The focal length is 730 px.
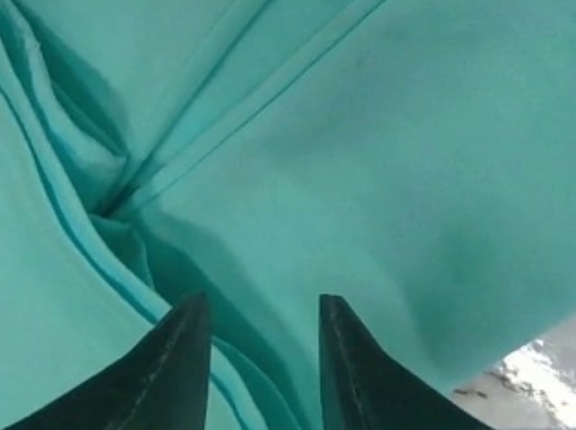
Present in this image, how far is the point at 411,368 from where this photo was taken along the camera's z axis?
0.195 metres

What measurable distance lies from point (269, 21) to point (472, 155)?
5.9 cm

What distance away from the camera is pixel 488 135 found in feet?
0.560

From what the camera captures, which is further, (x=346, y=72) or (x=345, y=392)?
(x=346, y=72)

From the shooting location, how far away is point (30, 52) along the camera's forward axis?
0.637 ft

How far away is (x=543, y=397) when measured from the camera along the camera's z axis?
18.7 centimetres

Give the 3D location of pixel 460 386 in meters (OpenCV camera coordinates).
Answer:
(0.047, 0.046, 0.194)

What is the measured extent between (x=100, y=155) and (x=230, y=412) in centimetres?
7.6

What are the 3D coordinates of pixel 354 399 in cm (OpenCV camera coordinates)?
(0.8, 2.3, 9.1)

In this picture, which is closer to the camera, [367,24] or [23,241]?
[367,24]

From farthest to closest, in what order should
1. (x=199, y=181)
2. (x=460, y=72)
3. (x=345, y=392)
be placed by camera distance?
(x=199, y=181) > (x=460, y=72) > (x=345, y=392)

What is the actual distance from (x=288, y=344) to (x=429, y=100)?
7.8 centimetres

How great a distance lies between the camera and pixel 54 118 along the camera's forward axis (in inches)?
7.52

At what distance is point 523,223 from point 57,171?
119 mm

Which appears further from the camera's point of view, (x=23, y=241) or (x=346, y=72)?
(x=23, y=241)

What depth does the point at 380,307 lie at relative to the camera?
0.193 meters

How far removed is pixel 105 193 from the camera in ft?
0.661

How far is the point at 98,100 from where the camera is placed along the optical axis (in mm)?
199

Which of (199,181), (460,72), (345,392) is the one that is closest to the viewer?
(345,392)

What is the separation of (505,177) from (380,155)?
1.21 inches

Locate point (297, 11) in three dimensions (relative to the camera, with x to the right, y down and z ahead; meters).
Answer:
(0.002, -0.049, 0.174)

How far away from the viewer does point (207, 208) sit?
19.6 centimetres
